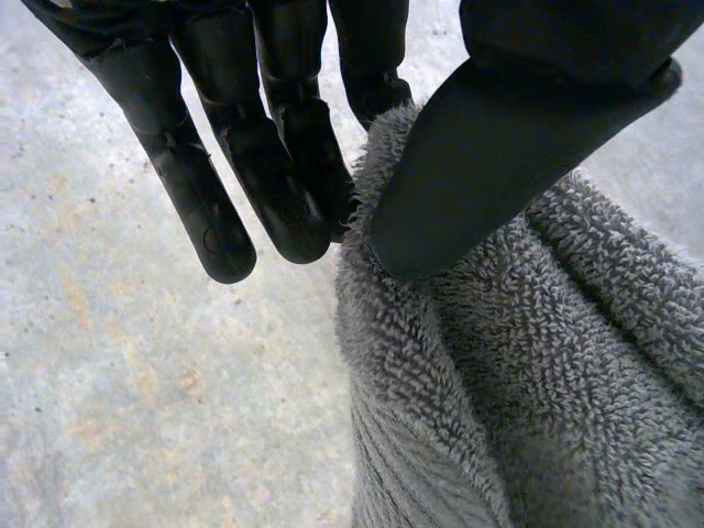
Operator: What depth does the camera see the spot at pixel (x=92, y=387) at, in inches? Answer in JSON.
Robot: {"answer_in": 24.6}
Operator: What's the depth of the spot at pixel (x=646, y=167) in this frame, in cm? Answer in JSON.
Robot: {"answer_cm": 91.4}
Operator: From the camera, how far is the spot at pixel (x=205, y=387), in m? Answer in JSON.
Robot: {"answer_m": 0.652}
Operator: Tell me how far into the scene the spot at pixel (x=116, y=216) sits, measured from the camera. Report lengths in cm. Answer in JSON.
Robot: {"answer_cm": 69.5}
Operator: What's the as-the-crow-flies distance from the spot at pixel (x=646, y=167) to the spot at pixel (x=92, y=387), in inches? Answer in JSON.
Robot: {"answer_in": 43.9}
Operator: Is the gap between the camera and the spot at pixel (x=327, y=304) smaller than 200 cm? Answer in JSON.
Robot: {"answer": true}
